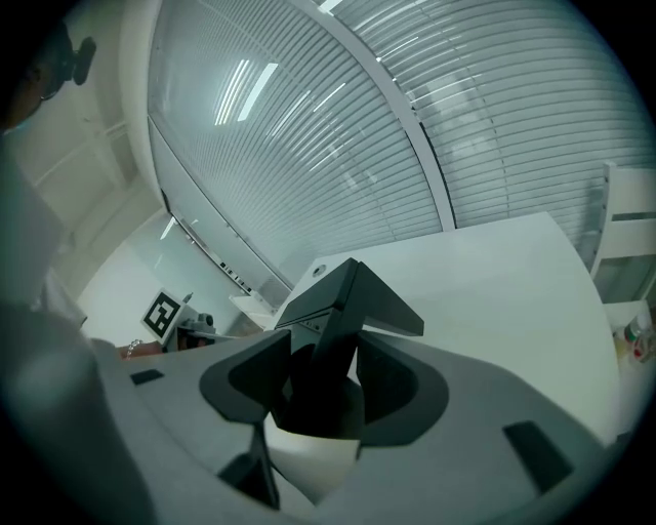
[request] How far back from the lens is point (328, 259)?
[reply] about 0.632 m
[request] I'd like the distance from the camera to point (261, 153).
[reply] about 0.479 m
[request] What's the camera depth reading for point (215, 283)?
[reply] about 2.456 m
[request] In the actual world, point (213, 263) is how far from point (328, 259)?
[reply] about 2.806 m
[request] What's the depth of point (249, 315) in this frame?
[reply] about 0.750 m
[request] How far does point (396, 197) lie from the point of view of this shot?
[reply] about 0.403 m
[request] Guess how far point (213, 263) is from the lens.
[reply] about 2.473 m
